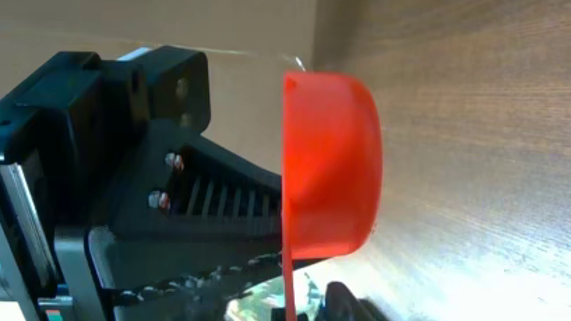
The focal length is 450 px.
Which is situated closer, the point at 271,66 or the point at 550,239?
the point at 550,239

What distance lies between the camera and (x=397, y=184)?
51.8 centimetres

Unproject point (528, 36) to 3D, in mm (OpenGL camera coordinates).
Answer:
(178, 91, -329)

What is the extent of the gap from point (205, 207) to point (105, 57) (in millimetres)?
779

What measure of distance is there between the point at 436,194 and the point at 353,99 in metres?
0.342

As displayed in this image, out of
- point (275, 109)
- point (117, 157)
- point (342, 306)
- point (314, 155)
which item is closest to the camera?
point (342, 306)

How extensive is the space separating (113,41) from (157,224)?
79.9cm

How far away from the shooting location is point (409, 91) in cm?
50.0

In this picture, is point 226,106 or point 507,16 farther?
point 226,106

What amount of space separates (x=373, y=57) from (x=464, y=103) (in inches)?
8.77

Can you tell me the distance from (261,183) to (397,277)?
0.394 metres

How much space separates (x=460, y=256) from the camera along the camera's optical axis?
0.399 metres

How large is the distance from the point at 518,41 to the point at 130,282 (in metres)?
0.329

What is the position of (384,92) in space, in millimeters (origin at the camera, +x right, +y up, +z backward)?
(123, 85, -564)

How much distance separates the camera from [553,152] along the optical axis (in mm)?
305

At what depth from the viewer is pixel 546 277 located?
30.7 cm

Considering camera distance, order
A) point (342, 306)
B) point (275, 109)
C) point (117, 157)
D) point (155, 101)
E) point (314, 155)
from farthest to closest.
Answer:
point (275, 109) > point (155, 101) > point (117, 157) > point (314, 155) > point (342, 306)

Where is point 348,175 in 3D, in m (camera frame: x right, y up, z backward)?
(0.016, -0.004, -0.119)

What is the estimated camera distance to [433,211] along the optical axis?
0.445m

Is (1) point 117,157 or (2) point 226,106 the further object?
(2) point 226,106

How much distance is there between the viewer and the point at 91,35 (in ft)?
2.698

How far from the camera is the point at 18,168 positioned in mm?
110

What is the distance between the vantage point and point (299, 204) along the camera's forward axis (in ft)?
0.394
